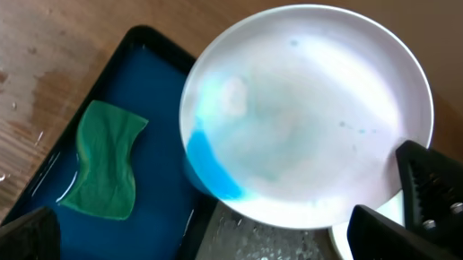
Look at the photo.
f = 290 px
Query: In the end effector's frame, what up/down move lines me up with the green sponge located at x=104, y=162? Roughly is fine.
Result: 10 cm down.
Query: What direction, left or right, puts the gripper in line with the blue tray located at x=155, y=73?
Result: Left.
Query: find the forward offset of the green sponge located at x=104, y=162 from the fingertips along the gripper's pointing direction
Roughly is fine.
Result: Approximately 18 cm.
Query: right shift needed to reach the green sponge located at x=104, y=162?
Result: No.
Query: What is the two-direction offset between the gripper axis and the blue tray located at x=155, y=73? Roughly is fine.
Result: 6 cm left / 4 cm down.
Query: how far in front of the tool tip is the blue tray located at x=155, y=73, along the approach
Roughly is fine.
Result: Approximately 29 cm.
